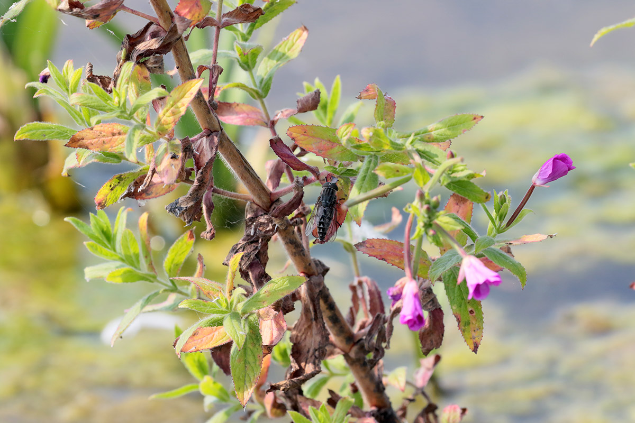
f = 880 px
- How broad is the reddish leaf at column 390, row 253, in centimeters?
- 0.8 centimeters
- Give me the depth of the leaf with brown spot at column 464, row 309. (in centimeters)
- 28.6 centimeters
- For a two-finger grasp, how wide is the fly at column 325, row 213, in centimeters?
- 0.8 centimeters
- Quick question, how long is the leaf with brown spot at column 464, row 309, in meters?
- 0.028 meters
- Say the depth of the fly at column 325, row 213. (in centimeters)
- 28.4 centimeters
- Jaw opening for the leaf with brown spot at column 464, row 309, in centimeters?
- 1.0 centimeters
